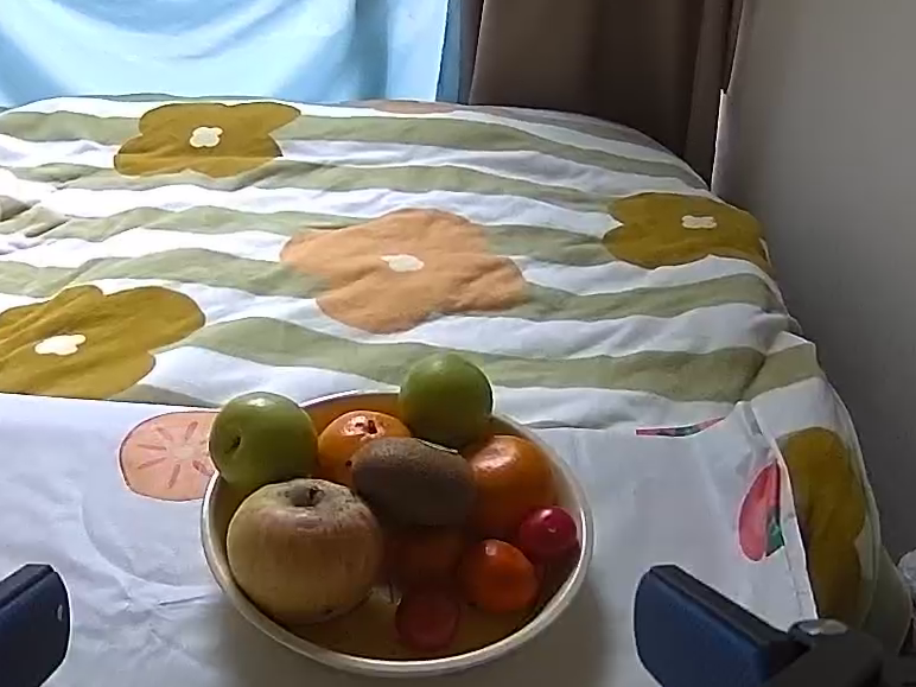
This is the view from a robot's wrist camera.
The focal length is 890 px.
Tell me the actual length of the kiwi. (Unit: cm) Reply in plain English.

In the real world, the longest dimension of the kiwi is about 5.9 centimetres.

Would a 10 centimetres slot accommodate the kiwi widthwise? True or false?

True.

